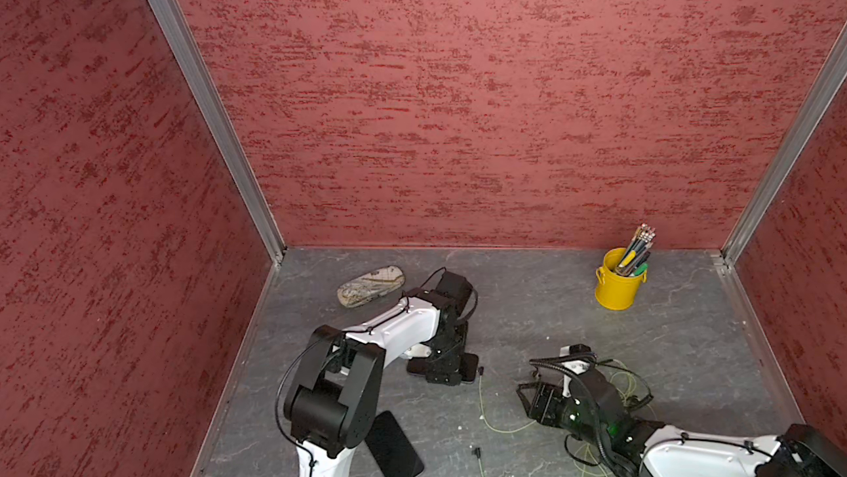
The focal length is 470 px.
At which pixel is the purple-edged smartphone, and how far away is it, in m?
(402, 462), 0.913 m
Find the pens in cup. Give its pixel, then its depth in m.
(634, 260), 1.047 m
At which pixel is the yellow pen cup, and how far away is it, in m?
(616, 291), 1.095 m
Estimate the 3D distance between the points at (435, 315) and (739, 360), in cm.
71.7
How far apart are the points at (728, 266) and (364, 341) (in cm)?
106.4
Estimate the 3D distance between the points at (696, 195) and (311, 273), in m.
0.961
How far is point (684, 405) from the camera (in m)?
0.971
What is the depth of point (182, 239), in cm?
88.5
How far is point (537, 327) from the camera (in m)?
1.093
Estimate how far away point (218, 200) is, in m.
1.000
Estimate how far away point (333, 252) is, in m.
1.234
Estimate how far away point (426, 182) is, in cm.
110.6
